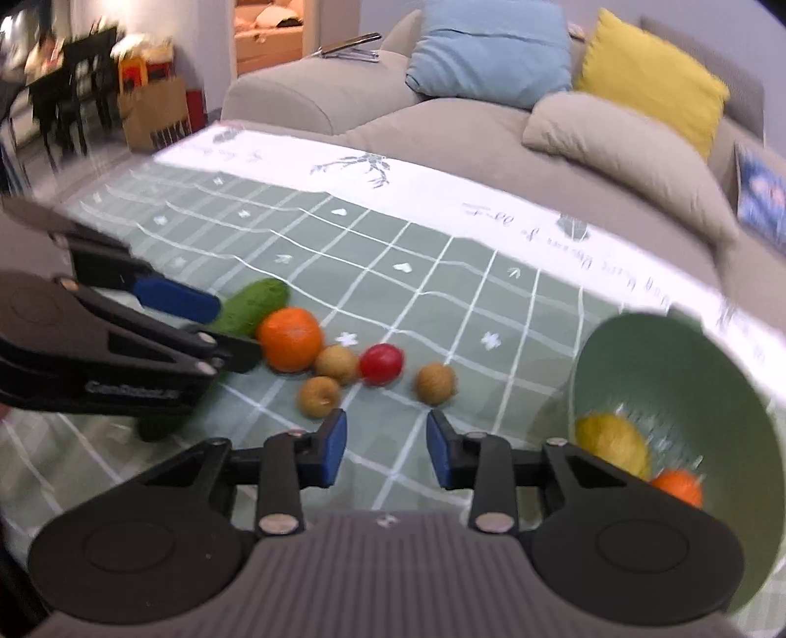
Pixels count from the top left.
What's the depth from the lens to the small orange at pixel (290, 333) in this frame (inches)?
around 8.8 in

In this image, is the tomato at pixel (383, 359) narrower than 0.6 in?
no

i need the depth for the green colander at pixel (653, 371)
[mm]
around 216 mm

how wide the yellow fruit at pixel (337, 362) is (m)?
around 0.027 m

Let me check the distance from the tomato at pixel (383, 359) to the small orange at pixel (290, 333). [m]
around 0.060 m

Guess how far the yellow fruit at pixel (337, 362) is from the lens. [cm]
around 22.7 cm

